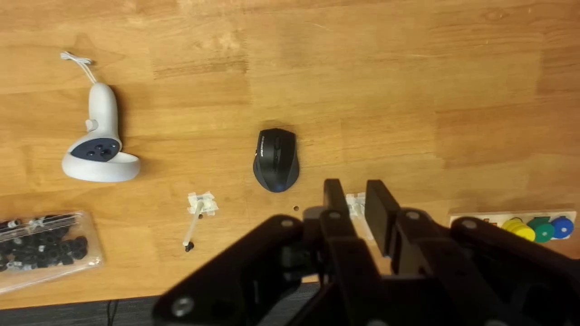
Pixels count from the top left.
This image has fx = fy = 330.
the white controller at [102, 131] vs the spot at [44, 280] farther - The spot at [44, 280]
straight-line distance the table at [385, 81] to the white controller at [102, 131] - 15.9 inches
the table at [385, 81] camera distance - 19.0 inches
lens-to-mouse at [276, 160] distance - 19.0 inches
the spot at [72, 210] distance from lens - 21.1 inches
lens-to-spot at [294, 208] distance - 21.6 inches
direct distance the spot at [72, 210]–the mouse at [276, 160] - 13.5 inches
the spot at [420, 161] / the spot at [44, 280] distance - 25.8 inches
